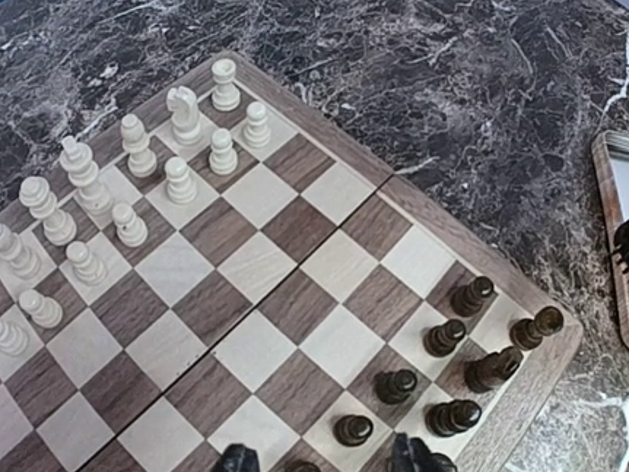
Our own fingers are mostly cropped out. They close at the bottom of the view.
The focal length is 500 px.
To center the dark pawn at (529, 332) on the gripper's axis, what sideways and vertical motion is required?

10.3 cm to the right, 6.7 cm down

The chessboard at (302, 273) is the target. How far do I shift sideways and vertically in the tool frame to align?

0.9 cm to the left, 4.9 cm down

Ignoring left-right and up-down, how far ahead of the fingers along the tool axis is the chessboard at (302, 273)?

14.9 cm

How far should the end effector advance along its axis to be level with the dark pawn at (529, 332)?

11.9 cm

